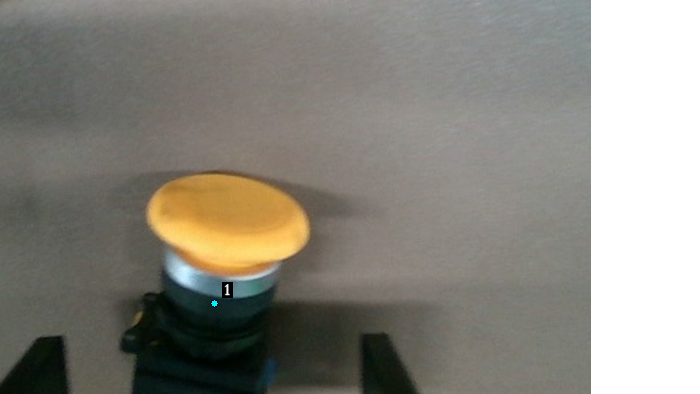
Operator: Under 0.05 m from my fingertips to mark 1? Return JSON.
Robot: {"estimate": true}
